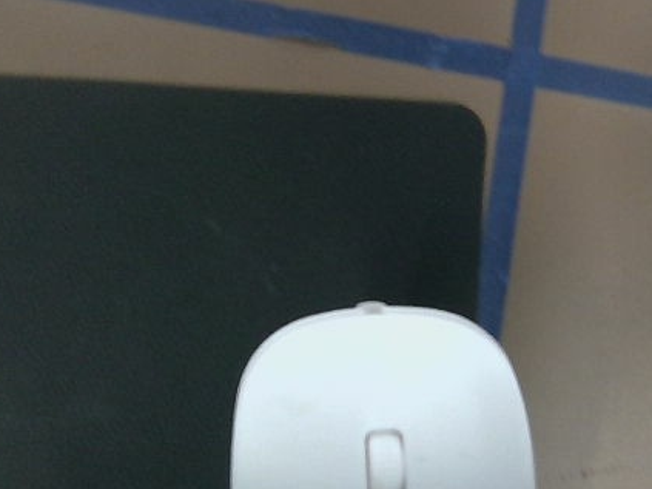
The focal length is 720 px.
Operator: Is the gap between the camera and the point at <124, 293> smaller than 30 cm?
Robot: yes
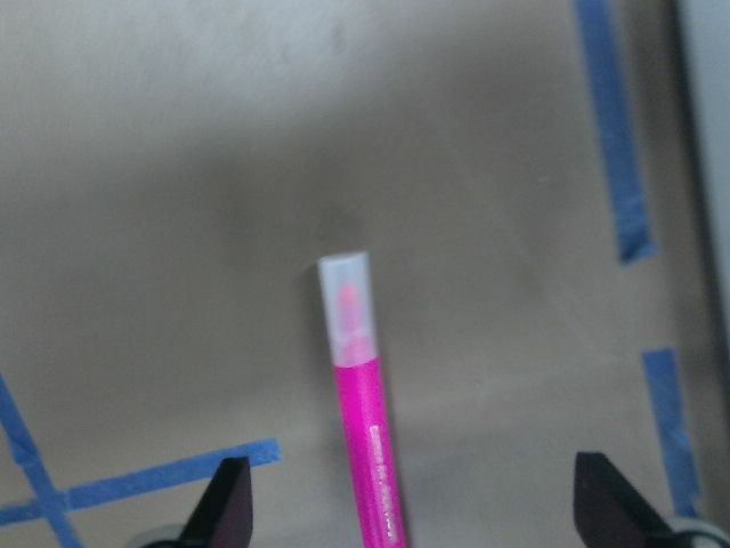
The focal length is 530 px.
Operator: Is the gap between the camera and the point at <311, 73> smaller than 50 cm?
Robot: yes
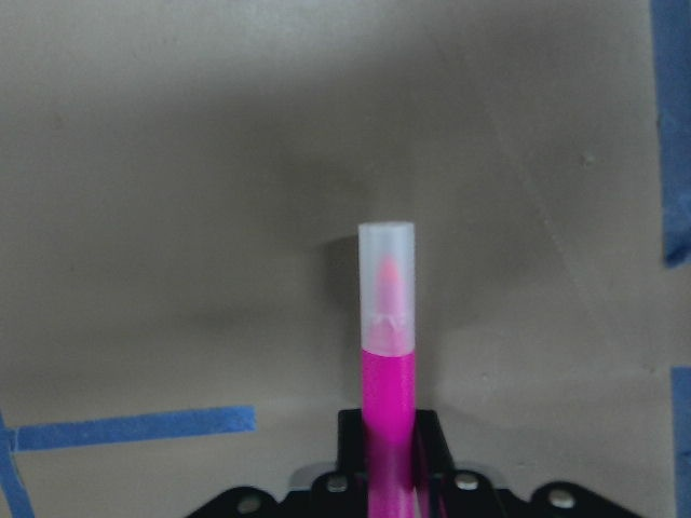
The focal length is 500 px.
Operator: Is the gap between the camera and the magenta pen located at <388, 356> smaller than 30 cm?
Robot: yes
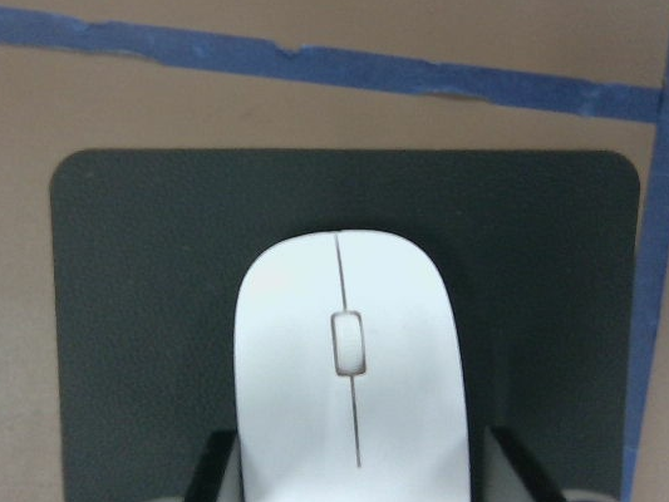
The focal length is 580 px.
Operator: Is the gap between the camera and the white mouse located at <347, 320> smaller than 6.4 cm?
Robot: no
